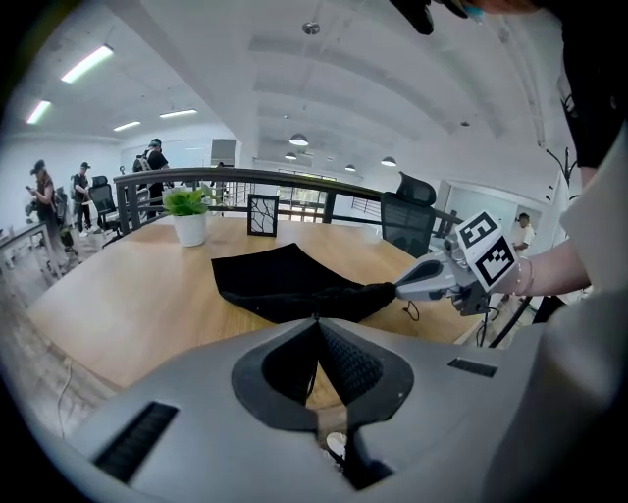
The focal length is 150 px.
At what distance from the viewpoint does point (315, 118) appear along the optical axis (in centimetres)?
366.8

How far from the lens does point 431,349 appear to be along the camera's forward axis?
0.051 metres

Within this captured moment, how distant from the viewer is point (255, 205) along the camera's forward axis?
0.499 meters

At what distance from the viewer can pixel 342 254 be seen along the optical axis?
494 millimetres

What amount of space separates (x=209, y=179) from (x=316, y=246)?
2.507 feet

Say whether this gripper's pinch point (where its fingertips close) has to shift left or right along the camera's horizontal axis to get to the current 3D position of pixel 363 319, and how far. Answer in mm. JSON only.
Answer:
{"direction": "right", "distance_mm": 78}

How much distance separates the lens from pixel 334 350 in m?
0.081

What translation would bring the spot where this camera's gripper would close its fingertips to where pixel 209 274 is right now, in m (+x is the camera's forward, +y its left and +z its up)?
(0.173, 0.239, -0.006)

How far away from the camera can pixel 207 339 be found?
158 mm

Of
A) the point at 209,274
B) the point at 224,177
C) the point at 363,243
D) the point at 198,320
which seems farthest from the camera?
the point at 224,177

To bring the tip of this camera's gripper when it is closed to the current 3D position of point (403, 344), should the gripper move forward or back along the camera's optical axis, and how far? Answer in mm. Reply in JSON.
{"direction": "back", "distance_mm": 50}

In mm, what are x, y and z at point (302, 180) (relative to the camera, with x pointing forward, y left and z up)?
(847, 71, 408)

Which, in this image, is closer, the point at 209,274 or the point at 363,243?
the point at 209,274

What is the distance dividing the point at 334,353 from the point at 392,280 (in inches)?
14.31

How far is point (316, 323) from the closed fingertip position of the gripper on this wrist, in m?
0.013

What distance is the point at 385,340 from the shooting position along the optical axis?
2.62 inches

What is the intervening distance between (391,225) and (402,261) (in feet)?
1.198

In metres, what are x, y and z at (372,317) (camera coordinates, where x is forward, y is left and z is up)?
(0.247, -0.106, -0.129)

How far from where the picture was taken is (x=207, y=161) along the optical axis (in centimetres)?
379.5

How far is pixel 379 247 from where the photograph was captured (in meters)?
0.638

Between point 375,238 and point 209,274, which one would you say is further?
point 375,238

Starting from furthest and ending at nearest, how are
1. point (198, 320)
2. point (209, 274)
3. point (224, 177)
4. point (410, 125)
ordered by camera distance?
point (410, 125)
point (224, 177)
point (209, 274)
point (198, 320)

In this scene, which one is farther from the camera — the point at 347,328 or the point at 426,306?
the point at 426,306

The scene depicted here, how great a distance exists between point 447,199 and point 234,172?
6.777m

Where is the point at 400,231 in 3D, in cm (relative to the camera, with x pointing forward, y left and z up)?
(83.5, -53.2, 10.1)

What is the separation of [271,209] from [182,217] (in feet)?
0.947

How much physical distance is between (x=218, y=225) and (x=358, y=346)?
0.696 m
